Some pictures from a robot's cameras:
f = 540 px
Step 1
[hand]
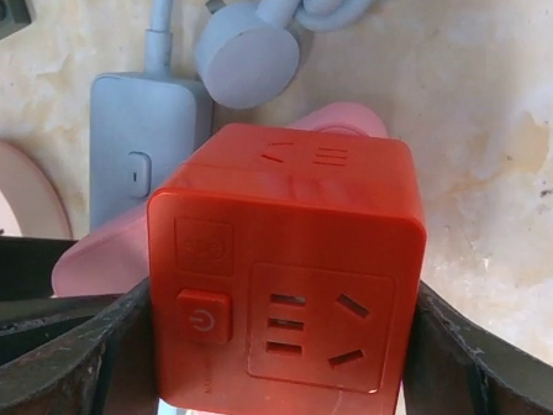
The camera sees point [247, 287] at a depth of 5 inches.
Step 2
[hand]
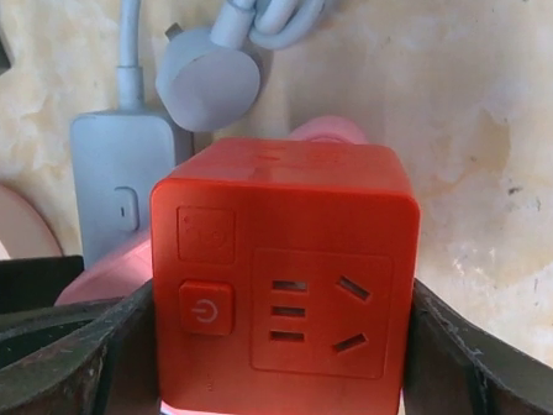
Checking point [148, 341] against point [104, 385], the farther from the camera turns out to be point [148, 341].
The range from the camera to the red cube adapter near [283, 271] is 5 inches.
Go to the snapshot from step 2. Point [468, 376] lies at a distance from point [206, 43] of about 6 inches.
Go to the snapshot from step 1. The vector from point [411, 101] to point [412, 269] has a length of 4 inches.
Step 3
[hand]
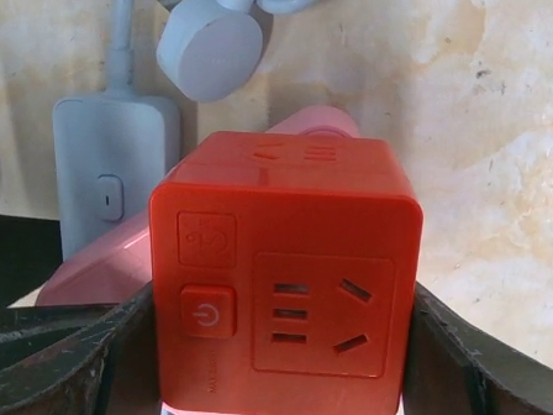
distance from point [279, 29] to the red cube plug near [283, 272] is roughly 5 inches
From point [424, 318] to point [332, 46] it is 5 inches.
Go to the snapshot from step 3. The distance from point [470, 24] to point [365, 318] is 5 inches.
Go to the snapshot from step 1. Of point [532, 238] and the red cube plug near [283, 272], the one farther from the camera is point [532, 238].
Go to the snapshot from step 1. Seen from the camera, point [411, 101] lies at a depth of 8 inches.
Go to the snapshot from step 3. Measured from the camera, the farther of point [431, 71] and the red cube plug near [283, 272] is point [431, 71].
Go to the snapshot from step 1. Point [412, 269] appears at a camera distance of 4 inches.
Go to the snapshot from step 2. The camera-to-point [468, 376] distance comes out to 3 inches.
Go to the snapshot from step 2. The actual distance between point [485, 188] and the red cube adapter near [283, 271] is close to 4 inches.
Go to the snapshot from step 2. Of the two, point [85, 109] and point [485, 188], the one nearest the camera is point [485, 188].
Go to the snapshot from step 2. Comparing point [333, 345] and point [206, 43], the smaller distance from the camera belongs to point [333, 345].
